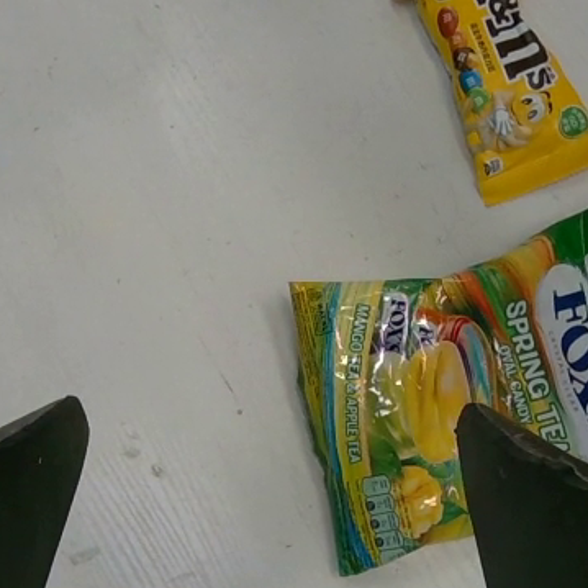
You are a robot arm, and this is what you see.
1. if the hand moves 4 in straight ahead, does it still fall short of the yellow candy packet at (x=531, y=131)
Yes
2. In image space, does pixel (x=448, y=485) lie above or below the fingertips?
Below
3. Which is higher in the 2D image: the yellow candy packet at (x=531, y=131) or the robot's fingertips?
The yellow candy packet at (x=531, y=131)
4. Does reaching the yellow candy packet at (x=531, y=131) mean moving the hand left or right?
Right
